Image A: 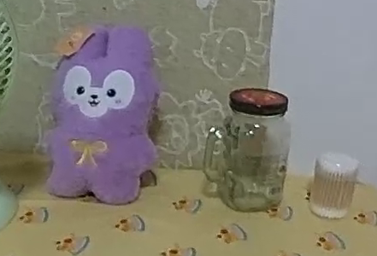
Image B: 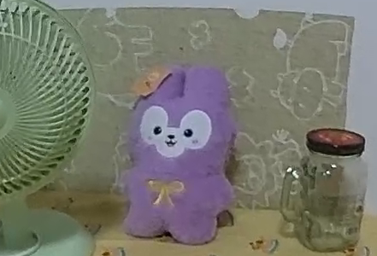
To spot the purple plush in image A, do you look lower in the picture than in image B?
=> no
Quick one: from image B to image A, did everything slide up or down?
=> up
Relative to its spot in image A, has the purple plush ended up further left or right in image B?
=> right
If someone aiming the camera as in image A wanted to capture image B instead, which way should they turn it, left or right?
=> left
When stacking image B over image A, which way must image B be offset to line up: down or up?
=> up
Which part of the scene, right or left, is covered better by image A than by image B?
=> right
